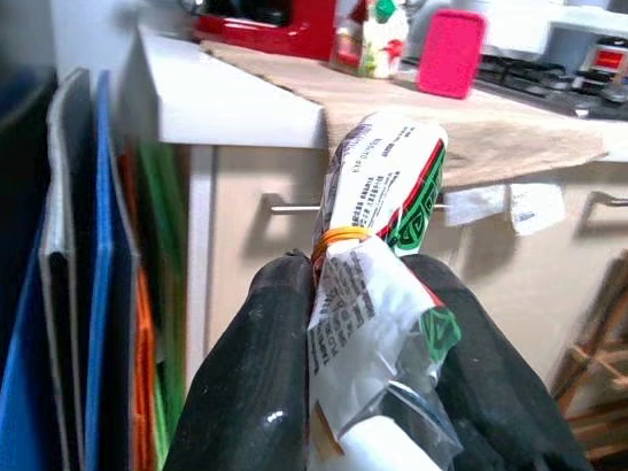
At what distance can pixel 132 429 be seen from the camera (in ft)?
1.206

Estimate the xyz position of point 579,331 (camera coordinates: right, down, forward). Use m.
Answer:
(0.429, 0.156, 0.757)

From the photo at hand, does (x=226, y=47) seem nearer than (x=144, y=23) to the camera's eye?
Yes

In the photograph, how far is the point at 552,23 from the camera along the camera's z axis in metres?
0.815

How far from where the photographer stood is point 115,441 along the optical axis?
0.376m

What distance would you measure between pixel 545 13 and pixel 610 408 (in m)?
0.707

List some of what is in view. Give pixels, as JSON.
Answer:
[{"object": "packet", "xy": [378, 242]}, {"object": "orange rubber band", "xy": [341, 236]}]

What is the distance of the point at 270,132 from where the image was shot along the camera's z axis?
383 mm

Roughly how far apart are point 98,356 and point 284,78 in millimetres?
313

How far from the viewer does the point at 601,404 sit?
83.8 centimetres

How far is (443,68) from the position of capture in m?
0.544

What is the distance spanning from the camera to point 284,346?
64 millimetres

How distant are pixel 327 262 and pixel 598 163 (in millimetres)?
601

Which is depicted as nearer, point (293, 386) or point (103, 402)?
point (293, 386)

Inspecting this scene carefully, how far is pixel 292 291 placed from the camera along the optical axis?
0.076 metres

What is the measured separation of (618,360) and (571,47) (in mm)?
598

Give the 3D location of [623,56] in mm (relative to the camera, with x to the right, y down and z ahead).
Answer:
(548, -316, 820)

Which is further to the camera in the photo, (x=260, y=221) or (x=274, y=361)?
(x=260, y=221)
